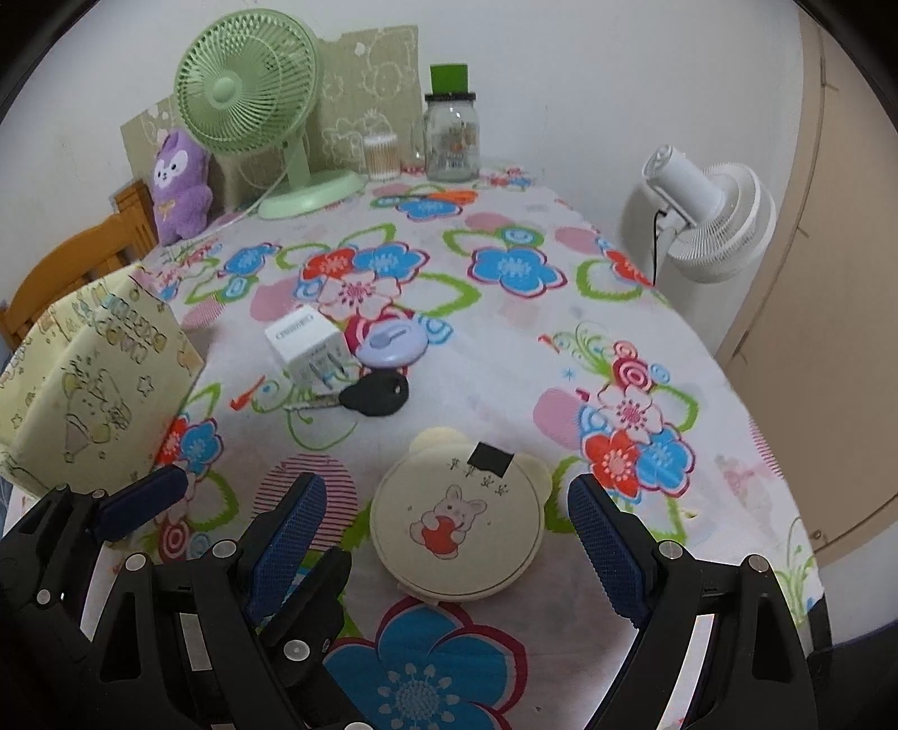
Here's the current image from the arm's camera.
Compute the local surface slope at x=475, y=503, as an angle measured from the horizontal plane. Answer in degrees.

around 1°

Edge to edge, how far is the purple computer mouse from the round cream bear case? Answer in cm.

around 5.2 cm

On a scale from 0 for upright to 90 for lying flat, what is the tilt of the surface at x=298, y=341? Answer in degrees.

around 89°

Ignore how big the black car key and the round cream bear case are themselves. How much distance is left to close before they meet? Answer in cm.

around 2.6 cm

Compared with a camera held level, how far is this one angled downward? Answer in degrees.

around 46°

